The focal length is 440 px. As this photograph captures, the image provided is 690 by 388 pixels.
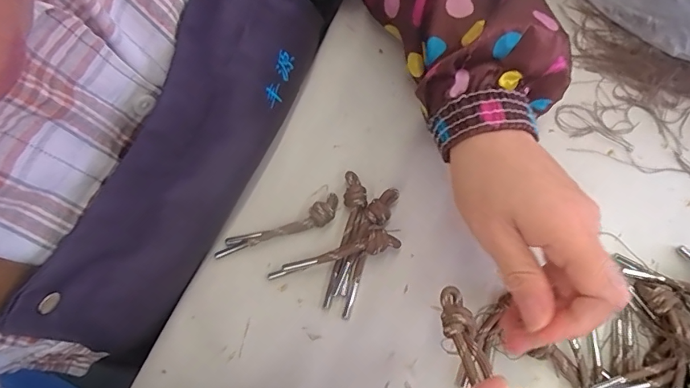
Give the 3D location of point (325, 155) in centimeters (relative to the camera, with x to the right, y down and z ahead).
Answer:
(-1.4, -2.9, 32.8)

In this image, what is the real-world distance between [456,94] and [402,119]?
83mm

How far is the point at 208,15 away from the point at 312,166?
12.2 centimetres

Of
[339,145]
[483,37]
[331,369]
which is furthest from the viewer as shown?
[339,145]

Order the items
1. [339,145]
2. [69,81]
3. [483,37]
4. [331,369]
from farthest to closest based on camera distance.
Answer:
[339,145], [331,369], [483,37], [69,81]

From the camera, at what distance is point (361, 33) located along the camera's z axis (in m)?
0.354

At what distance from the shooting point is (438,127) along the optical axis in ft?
0.860

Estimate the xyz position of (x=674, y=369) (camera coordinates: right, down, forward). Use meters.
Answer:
(0.197, 0.105, 0.265)

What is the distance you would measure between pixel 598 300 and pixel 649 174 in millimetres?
170

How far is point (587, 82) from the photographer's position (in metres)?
0.339

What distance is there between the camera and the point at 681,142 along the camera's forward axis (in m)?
0.324

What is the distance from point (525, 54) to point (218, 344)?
0.254m

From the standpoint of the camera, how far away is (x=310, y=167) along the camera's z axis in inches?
12.80

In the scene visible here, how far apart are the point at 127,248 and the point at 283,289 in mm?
100

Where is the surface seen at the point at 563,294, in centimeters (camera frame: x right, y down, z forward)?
(11.1, 5.1, 22.6)

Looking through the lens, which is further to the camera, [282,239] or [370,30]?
[370,30]

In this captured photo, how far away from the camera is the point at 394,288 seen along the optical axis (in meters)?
0.301

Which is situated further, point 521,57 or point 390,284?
point 390,284

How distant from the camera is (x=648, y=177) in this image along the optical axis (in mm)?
319

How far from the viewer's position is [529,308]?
218 mm

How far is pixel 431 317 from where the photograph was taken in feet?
0.966

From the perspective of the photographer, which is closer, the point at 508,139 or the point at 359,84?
the point at 508,139

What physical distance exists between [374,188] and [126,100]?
16.5cm
